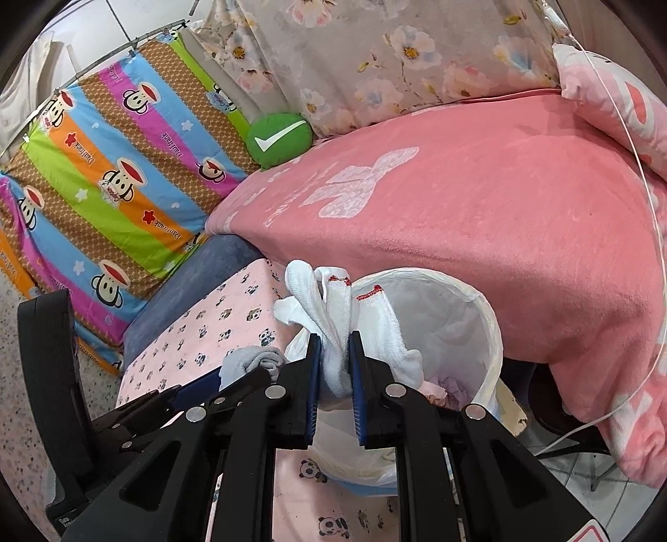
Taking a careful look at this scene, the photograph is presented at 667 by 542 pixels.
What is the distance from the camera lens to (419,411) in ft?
0.219

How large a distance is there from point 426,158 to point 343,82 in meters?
0.661

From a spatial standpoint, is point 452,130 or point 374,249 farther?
point 452,130

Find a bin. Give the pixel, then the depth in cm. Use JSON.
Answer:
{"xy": [487, 329], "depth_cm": 20.7}

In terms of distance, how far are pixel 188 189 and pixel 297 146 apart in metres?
0.570

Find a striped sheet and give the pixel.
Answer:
(104, 179)

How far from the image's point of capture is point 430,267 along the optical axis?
0.315 metres

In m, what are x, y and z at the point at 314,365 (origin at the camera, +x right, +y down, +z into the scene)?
(-0.008, 0.034, 0.099)

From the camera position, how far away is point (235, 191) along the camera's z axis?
3.791ft

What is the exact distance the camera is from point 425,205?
347 mm

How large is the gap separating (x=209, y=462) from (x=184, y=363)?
494mm

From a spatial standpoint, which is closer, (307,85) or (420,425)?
(420,425)

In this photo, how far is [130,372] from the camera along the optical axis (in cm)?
59.4

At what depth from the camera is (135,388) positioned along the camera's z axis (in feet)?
1.648

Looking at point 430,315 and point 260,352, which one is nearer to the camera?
point 260,352

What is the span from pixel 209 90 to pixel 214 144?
32.5 centimetres

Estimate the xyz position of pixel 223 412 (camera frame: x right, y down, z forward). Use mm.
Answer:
(-36, 43, 71)

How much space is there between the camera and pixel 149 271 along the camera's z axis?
3.160 ft

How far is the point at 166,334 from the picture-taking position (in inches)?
23.75
